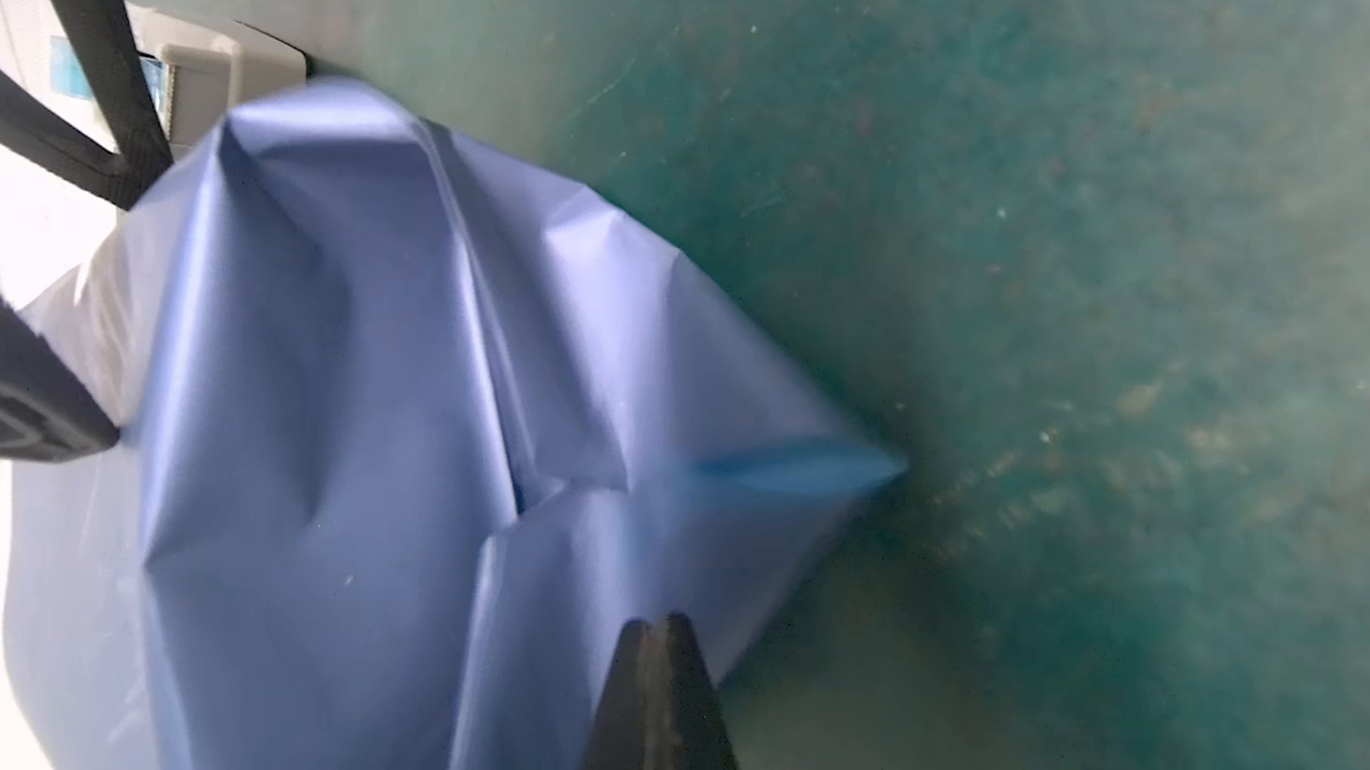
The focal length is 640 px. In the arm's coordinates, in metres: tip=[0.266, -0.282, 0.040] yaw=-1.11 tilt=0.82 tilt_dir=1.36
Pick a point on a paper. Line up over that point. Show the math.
Paper: pixel (382, 357)
Spot straight below the gripper: (730, 612)
Gap right in the image ≈ -0.042 m
Gap up in the image ≈ 0.041 m
Image right, in the arm's axes = (cos(yaw), sin(yaw)) = (cos(-1.11), sin(-1.11)) = (0.445, -0.896)
Image up, in the arm's axes = (-sin(yaw), cos(yaw)) = (0.896, 0.445)
Move = gap right × image right + gap up × image up = -0.042 × (0.445, -0.896) + 0.041 × (0.896, 0.445) = (0.018, 0.056) m
Goal = tip + move = (0.266, -0.282) + (0.018, 0.056) = (0.284, -0.226) m
Distance to move = √(0.018² + 0.056²) = 0.059 m
Lined up before the move (within 0.02 m)? 0.059 ≥ 0.02, so no
